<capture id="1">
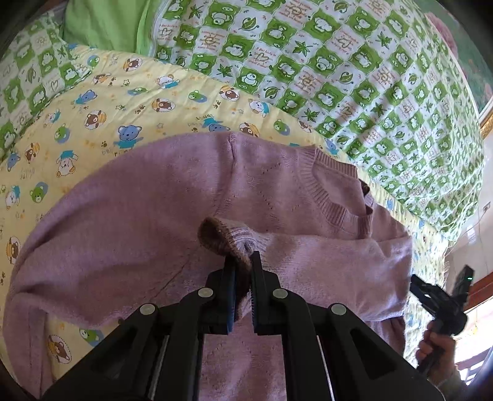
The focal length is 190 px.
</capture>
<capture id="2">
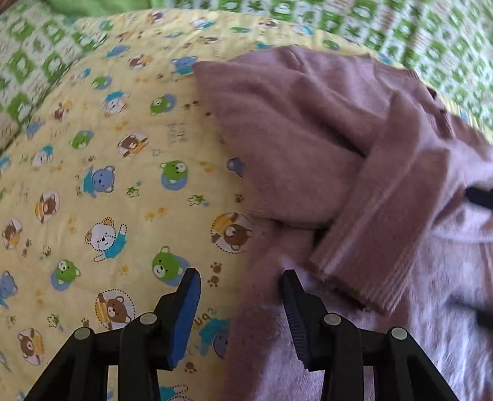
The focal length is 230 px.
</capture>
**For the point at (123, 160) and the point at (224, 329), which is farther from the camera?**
point at (123, 160)

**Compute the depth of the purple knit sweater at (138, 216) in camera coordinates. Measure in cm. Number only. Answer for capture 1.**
15.1

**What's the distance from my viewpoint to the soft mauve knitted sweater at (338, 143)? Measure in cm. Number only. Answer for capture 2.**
17.3

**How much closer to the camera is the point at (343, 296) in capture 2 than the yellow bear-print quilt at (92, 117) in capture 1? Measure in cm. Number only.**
2.9

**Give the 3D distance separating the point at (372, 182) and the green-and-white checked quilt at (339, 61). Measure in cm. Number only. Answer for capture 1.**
25.5

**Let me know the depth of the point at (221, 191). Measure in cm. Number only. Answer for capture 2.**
17.9

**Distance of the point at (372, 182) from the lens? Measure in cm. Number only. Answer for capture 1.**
33.9

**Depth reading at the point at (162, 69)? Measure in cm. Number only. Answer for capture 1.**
21.6

